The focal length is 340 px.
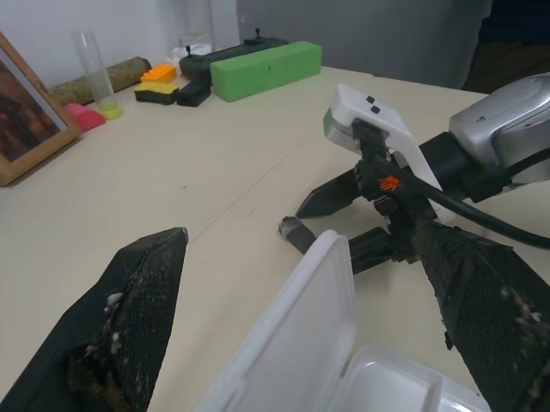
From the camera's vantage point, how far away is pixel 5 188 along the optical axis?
46.0cm

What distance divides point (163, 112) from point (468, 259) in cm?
60.5

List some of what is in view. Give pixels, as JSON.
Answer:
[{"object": "lid", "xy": [297, 330]}]

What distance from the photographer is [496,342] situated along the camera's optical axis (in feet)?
0.22

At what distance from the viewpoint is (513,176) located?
0.734 ft

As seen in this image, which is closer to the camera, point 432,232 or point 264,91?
point 432,232

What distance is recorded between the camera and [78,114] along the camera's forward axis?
0.55 meters

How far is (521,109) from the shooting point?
8.20 inches

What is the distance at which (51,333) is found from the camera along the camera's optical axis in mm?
58

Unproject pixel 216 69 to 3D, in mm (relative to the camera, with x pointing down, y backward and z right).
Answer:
(-242, -594, -104)

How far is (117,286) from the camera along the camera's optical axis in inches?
2.56

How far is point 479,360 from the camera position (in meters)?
0.07

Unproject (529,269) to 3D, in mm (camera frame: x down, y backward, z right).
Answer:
(13, -69, 52)

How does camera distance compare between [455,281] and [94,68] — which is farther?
[94,68]

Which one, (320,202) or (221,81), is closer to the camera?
(320,202)

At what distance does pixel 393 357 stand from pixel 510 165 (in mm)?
153

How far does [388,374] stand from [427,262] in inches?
6.73

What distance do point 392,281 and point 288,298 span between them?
0.18m
